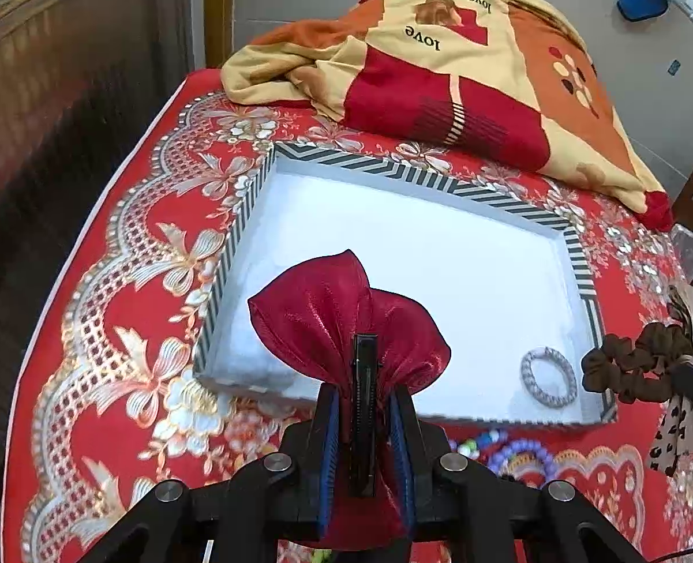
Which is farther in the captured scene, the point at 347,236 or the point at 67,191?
the point at 67,191

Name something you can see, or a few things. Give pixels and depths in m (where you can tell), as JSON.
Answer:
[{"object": "brown scrunchie", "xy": [638, 361], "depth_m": 0.150}, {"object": "silver ring-shaped bracelet", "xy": [550, 377]}, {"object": "round bench", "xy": [96, 258], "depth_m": 0.262}, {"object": "red satin bow hair clip", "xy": [349, 327], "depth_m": 0.120}, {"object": "white tray", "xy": [424, 177], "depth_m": 0.333}]

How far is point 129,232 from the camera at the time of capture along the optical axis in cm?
28.1

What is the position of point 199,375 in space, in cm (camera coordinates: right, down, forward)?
(-8.7, 5.4, 19.2)

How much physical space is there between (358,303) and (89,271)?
0.871 ft

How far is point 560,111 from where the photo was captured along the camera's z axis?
0.429 metres

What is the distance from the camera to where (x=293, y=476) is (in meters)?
0.069

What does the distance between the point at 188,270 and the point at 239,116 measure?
8.96 inches

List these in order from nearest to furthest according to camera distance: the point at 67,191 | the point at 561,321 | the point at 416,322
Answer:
the point at 416,322
the point at 561,321
the point at 67,191

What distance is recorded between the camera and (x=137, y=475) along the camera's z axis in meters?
0.182

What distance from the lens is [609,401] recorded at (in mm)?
234

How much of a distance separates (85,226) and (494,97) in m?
0.509

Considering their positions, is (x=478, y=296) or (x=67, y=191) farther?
(x=67, y=191)

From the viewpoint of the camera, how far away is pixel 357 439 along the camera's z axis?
0.105 metres

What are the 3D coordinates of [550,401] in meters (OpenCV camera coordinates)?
(0.170, 0.097, 0.248)

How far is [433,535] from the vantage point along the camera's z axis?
0.059 metres

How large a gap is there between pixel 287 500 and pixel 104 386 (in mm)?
221

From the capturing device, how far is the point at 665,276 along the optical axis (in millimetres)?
404
